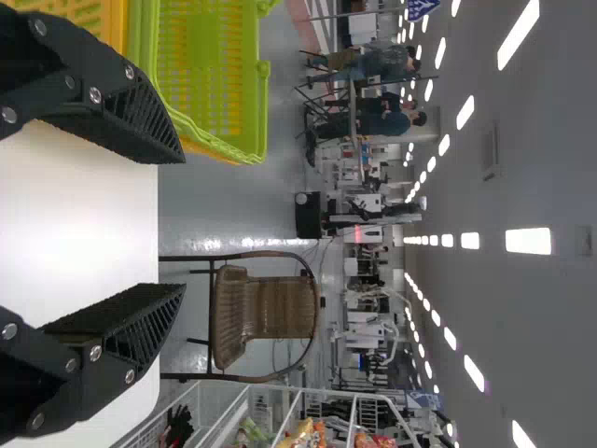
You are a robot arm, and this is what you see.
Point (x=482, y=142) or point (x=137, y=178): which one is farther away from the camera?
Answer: point (x=482, y=142)
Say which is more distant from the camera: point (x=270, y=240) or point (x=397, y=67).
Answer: point (x=397, y=67)
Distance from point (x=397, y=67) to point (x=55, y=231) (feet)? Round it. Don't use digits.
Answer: nineteen feet
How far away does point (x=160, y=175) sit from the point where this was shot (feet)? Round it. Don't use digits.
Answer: six feet
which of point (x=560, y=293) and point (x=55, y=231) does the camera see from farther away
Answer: point (x=560, y=293)
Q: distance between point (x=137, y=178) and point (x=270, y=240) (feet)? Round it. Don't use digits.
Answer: ten feet
